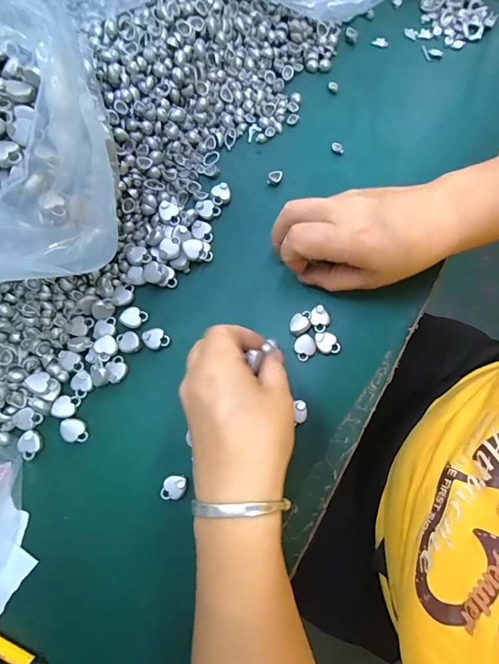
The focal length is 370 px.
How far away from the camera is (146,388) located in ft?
0.96

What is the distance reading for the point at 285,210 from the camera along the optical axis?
10.43 inches

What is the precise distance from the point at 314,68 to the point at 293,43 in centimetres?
2.9

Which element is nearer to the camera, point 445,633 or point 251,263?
point 445,633

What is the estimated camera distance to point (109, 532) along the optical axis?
10.79 inches

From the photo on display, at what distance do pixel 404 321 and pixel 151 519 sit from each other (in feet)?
0.79

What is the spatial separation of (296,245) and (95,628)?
29.3 cm

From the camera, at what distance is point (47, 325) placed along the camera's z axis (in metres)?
0.31

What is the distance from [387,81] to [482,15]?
0.358 feet

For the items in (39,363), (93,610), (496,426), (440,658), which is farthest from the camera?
(39,363)

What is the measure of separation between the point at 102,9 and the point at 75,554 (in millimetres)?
424

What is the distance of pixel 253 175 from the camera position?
1.068ft

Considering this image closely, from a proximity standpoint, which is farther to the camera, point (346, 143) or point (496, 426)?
point (346, 143)

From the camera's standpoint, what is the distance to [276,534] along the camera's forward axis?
196 mm

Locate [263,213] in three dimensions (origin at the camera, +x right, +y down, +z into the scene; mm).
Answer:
(14, -100, 319)

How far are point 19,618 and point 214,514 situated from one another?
0.606 feet

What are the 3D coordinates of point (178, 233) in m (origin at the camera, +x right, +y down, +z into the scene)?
(-0.055, -0.078, 0.306)

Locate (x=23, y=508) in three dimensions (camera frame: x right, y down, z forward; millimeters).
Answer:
(-162, 129, 282)

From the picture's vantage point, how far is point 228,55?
13.02 inches

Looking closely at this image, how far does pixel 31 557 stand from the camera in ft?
0.90

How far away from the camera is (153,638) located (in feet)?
0.83

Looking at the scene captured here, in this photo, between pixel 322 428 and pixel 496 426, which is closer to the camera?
pixel 496 426

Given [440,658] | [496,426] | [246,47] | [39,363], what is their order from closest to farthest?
[440,658], [496,426], [39,363], [246,47]
